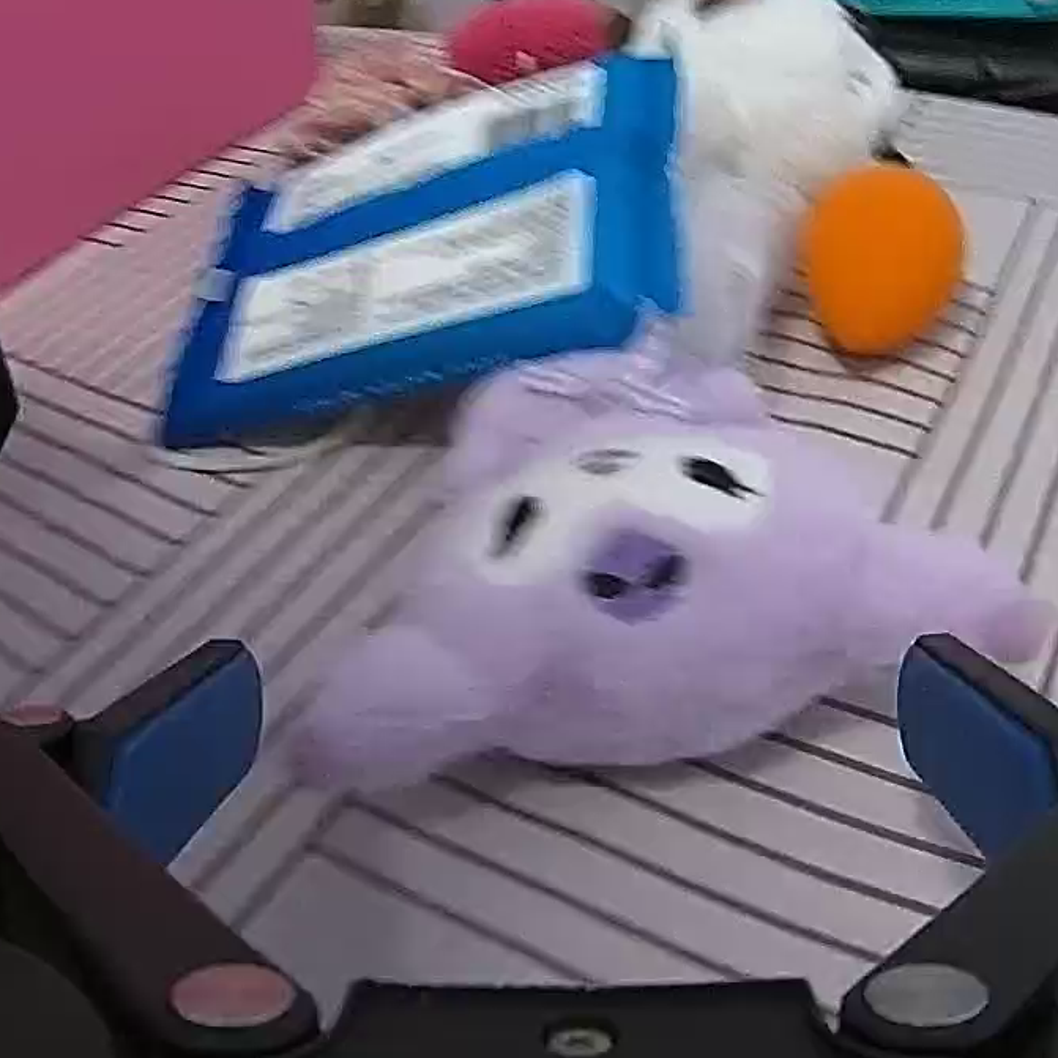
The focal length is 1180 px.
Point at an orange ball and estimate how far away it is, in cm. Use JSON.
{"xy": [879, 248], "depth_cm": 26.5}
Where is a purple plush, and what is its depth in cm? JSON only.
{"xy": [642, 576], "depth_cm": 17.4}
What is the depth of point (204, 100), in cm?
40.0
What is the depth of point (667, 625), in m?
0.168
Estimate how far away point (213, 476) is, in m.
0.257
